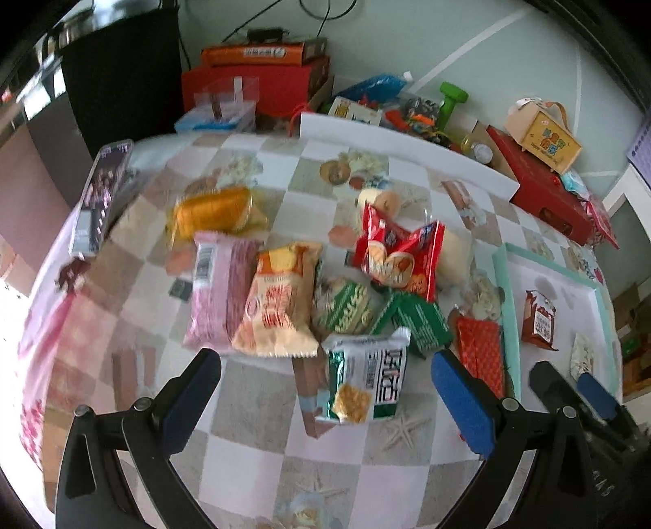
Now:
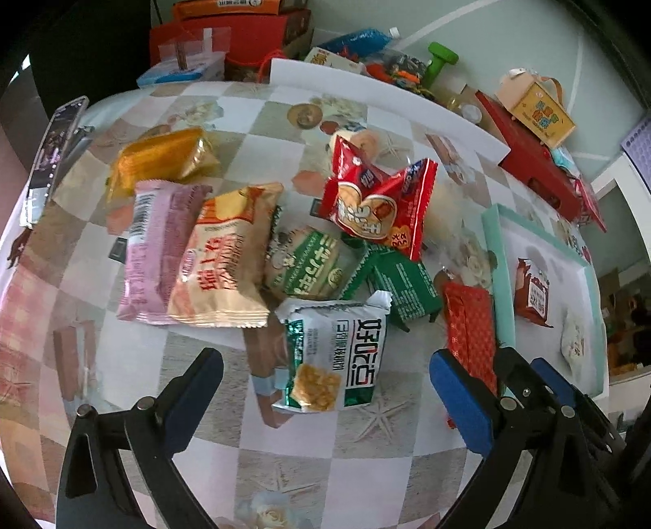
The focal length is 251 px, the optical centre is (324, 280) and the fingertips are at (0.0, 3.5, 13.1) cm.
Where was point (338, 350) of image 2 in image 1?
[369, 374]
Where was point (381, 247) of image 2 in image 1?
[403, 292]
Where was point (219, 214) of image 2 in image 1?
[274, 267]
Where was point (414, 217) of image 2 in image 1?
[428, 268]
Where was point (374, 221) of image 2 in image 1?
[397, 272]
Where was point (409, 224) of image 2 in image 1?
[425, 273]
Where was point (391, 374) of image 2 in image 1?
[412, 395]
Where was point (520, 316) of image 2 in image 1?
[527, 343]
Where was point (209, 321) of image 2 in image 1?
[268, 352]
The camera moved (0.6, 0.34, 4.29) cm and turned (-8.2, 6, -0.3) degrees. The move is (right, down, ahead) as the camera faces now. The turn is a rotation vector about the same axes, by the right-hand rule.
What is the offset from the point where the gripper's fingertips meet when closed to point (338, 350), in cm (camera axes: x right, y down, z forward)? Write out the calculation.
Match in image 1: (369, 374)
Lens distortion: too large to triangulate
Depth ≈ 12.7 cm
Right of the camera ≈ 0.7 cm
Down from the camera ≈ 3.7 cm
From the fingertips = (right, down, depth) - fingertips = (0.7, 3.7, 12.7) - (0.0, 3.5, 13.1) = (0.7, 0.2, -0.4) cm
Would closing now pinch that exact spot? yes
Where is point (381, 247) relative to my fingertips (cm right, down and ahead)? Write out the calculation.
Match in image 1: (403, 292)
Lens distortion: small
With the camera's turn undone = (403, 292) rotated by (8.2, -6, 0.3) degrees = (375, 256)
Shift in y = 256 - 247 = 9 px, too small to triangulate
Depth ≈ 17.4 cm
Right of the camera = (x - centre x) * depth / focal length = (381 - 324) * 17.4 / 251 = 4.0 cm
Down from the camera = (y - centre y) * depth / focal length = (247 - 280) * 17.4 / 251 = -2.3 cm
From the fingertips = (right, down, depth) - fingertips = (4.0, -2.3, 17.4) - (0.0, 3.5, 13.1) = (4.0, -5.8, 4.3) cm
Would closing now pinch that exact spot? no
